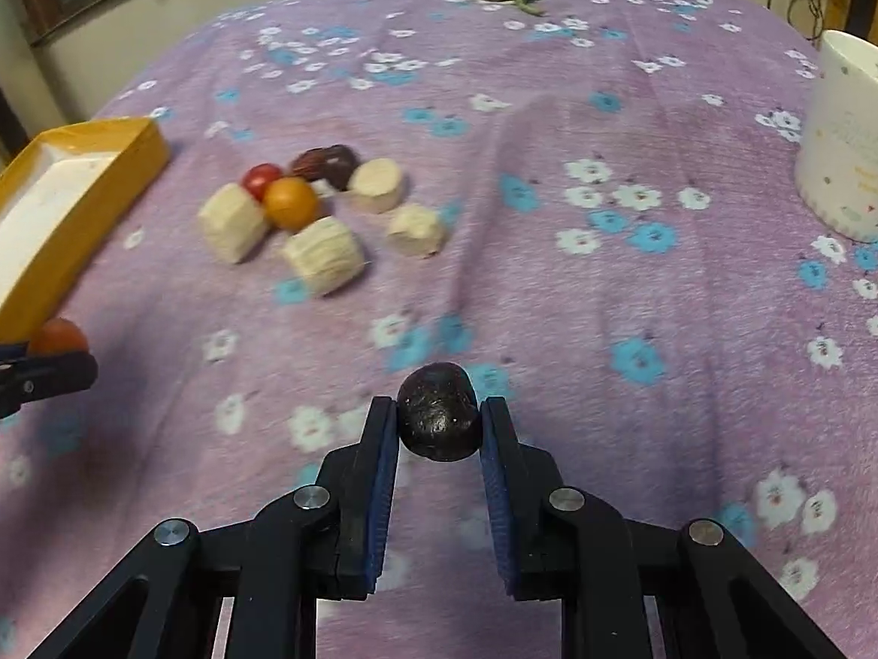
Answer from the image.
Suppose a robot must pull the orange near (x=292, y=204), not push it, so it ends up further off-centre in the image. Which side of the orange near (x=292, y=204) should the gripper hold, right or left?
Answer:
left
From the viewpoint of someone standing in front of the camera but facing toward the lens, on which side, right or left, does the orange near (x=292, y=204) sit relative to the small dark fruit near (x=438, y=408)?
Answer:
right
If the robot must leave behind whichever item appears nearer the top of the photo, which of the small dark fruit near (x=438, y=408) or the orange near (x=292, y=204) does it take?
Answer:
the small dark fruit
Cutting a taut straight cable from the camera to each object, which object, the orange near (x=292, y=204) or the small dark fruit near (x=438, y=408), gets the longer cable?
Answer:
the orange
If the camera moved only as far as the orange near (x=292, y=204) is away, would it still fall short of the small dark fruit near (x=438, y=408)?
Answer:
no
